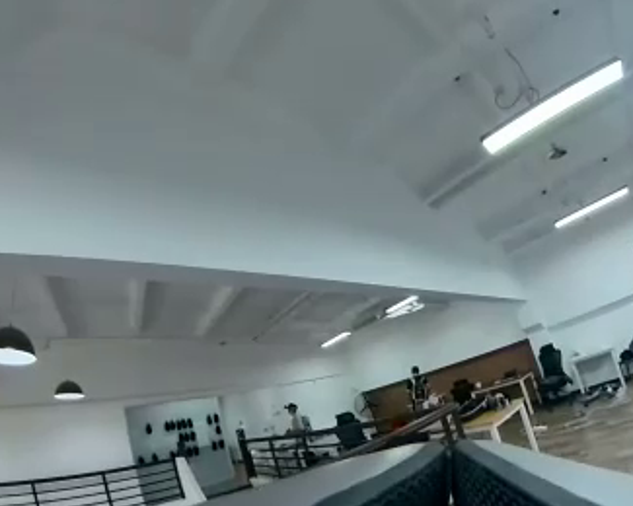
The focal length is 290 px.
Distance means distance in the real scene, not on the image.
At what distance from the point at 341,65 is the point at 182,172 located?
146.3 cm

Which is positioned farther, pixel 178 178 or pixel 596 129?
pixel 596 129

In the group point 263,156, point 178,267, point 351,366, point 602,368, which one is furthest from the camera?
point 351,366

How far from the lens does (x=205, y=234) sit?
6.018ft

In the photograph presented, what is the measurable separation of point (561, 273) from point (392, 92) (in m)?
4.575

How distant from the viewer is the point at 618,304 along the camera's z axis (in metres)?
3.279

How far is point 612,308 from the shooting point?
3.358 m

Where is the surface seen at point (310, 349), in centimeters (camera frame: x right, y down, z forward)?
(-23.3, 240.6, 747.0)

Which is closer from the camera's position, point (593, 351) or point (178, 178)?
point (178, 178)

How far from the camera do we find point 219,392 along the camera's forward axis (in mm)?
6504

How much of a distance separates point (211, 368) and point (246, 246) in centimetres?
570.0

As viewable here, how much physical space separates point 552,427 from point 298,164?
15.310 ft

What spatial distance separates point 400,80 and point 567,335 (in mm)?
5175

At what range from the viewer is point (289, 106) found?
2660 millimetres

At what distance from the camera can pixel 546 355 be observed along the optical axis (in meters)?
4.081

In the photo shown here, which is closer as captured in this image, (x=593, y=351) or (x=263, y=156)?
(x=263, y=156)

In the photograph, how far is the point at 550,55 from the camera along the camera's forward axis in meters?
1.978

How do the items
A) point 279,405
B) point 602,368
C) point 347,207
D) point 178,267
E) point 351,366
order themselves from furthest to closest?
point 351,366 > point 279,405 > point 602,368 > point 347,207 > point 178,267

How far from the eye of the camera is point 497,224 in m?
4.428

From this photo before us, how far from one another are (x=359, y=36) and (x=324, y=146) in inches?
41.03

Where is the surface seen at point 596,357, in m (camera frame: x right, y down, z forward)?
(4.828, 1.779, 3.362)

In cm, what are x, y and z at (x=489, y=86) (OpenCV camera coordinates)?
(149.6, -170.2, 238.4)

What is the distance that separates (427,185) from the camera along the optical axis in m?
3.660
